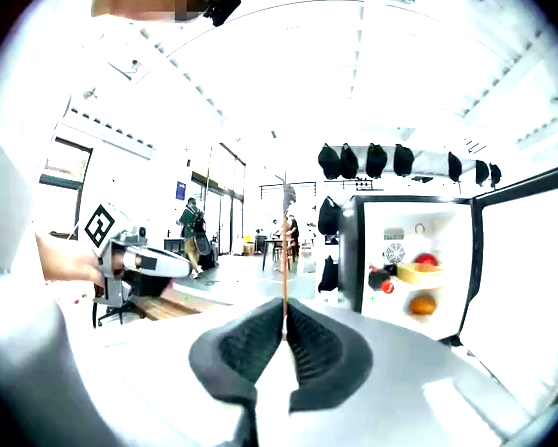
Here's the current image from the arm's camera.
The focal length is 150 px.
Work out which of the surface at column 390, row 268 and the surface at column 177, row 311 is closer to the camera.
The surface at column 390, row 268 is in front.

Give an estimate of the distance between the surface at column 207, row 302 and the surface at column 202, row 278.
I get 1.08 m.

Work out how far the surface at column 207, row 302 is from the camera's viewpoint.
The depth is 1.78 m.

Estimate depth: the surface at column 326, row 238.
1.00 m or so.

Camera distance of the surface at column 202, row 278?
Maybe 2.70 m.

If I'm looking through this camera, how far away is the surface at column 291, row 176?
Around 6.62 m.

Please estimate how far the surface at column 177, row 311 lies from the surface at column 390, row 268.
I get 2.32 m.

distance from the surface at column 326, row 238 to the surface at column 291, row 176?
They're about 6.07 m apart.

